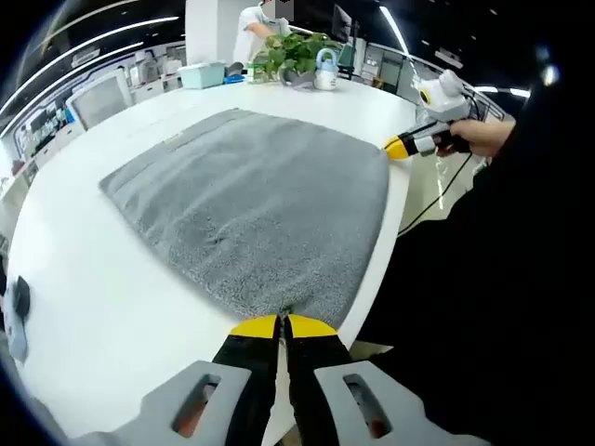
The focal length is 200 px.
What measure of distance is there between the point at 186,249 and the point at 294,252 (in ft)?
0.29

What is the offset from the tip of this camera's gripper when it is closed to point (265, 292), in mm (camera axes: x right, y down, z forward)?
(-14, -5, 5)

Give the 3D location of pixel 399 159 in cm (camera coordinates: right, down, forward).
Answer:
(18.2, -11.1, 27.6)

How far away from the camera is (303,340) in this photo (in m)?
0.08

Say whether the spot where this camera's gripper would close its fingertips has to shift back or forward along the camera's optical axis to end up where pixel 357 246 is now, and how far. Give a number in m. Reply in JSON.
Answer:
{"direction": "forward", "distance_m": 0.039}

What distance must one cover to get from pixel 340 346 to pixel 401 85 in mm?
7572

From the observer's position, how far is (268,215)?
0.18m

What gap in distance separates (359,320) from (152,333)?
5.97 inches

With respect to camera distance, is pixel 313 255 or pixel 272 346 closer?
pixel 272 346

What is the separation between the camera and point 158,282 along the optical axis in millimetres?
126

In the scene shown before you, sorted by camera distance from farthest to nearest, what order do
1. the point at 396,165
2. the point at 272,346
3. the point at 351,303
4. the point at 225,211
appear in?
1. the point at 396,165
2. the point at 225,211
3. the point at 351,303
4. the point at 272,346

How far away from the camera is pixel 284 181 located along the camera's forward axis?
21.0 centimetres

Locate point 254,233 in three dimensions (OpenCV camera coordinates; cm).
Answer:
(-2.9, 0.6, 16.1)

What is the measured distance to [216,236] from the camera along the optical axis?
15.5cm

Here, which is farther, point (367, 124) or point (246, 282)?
point (367, 124)

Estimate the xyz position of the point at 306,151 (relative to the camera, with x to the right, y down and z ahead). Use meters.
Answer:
(0.024, -0.104, 0.261)

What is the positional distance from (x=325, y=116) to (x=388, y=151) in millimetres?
204

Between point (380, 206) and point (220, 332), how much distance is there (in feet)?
0.64

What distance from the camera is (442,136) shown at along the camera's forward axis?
0.21 metres

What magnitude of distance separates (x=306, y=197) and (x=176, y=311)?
15.6 cm

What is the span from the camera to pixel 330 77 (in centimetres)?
67.3

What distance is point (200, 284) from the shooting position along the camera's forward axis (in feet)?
0.42

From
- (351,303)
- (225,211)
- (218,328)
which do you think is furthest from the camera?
(225,211)

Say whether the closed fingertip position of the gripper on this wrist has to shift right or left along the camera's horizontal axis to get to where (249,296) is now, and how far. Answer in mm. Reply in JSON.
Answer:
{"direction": "left", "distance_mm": 24}

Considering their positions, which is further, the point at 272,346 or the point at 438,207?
the point at 438,207

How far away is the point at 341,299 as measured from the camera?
0.13m

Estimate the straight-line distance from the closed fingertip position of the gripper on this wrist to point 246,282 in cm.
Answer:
3.1
